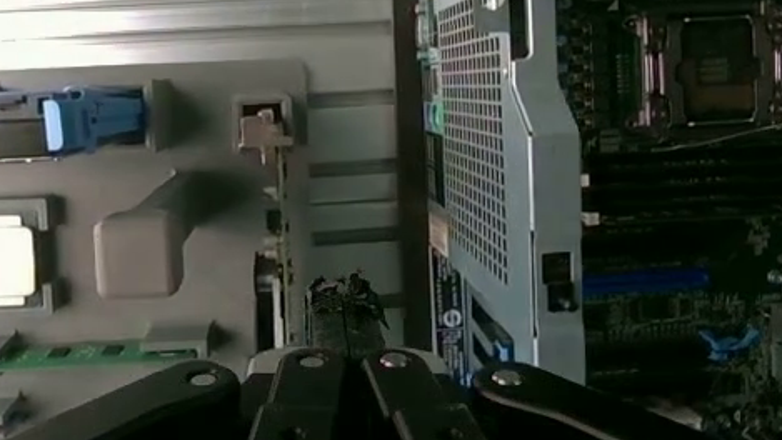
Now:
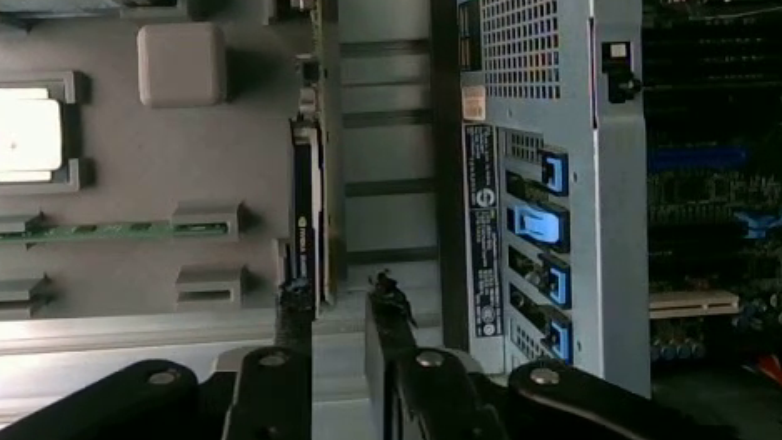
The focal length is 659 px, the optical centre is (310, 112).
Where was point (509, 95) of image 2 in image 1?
[466, 250]
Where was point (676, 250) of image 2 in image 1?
[641, 368]
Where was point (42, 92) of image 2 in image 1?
[15, 219]
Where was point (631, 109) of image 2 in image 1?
[569, 320]
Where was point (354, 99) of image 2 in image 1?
[323, 216]
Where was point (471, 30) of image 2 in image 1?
[436, 162]
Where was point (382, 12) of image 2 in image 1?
[352, 132]
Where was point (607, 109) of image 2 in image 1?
[547, 318]
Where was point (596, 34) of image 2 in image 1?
[536, 246]
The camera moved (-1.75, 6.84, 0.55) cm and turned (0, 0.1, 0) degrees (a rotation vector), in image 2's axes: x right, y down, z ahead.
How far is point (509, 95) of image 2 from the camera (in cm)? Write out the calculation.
In image 1: (466, 250)
Lens distortion: small
With the camera's turn undone = (466, 250) rotated by (0, -0.1, 0) degrees = (465, 250)
Parallax in y = 250 - 95 = 155 px
Pixels from centre = 250 - 112 = 138 px
Depth = (focal length * move down - pixels from centre * move ahead) / parallax = (659 * 6.84 - 138 * 0.55) / 155 = (4507.56 - 75.9) / 155 = 4431.66 / 155 = 28.6 cm
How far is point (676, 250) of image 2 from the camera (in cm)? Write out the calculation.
In image 1: (641, 368)
Lens distortion: small
With the camera's turn undone = (641, 368) rotated by (0, -0.1, 0) degrees = (640, 368)
Parallax in y = 368 - 250 = 118 px
Pixels from centre = 368 - 112 = 256 px
Depth = (focal length * move down - pixels from centre * move ahead) / parallax = (659 * 6.84 - 256 * 0.55) / 118 = (4507.56 - 140.8) / 118 = 4366.76 / 118 = 37.0 cm
